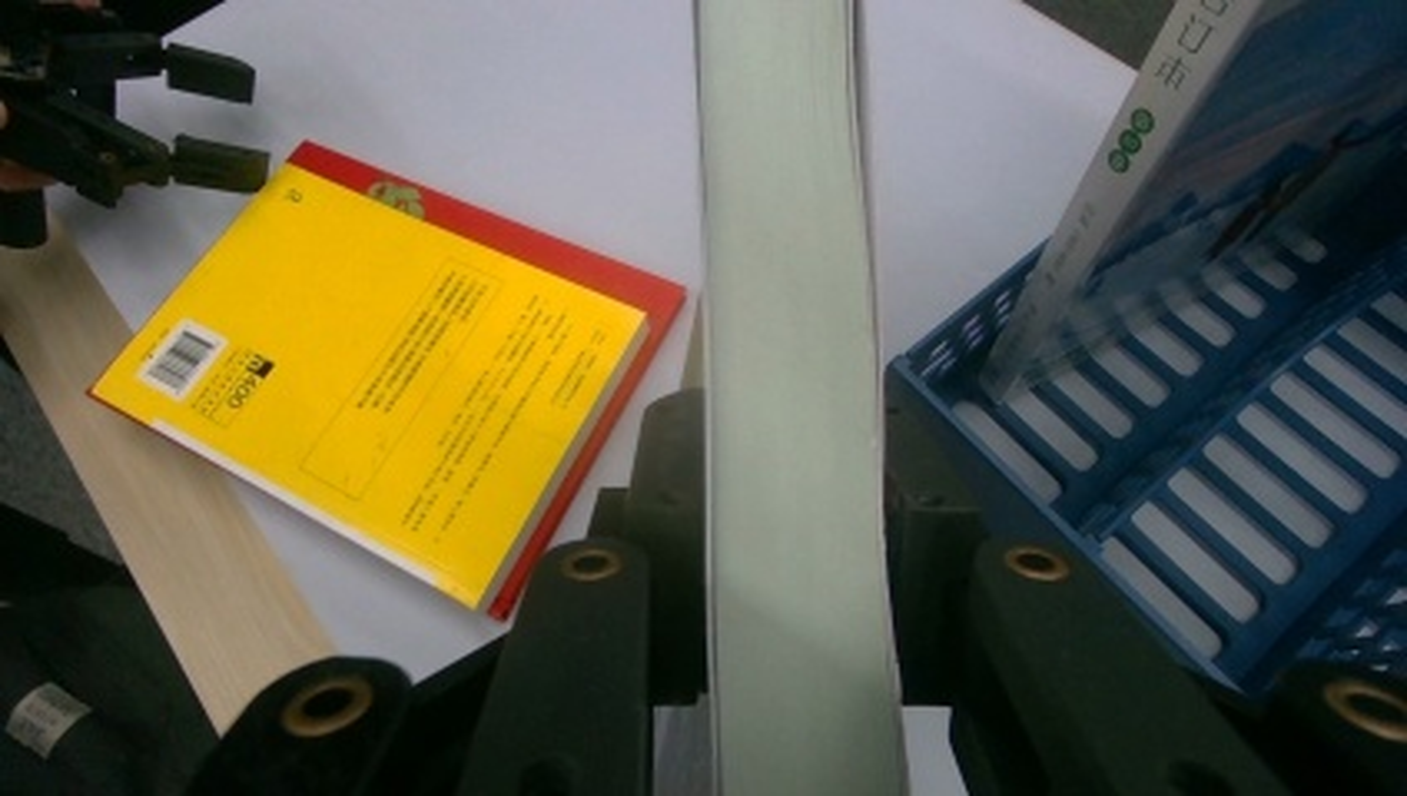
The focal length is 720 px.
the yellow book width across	145 millimeters
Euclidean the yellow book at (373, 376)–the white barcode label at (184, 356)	95 millimeters
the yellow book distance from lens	327 millimeters
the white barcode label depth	336 millimeters
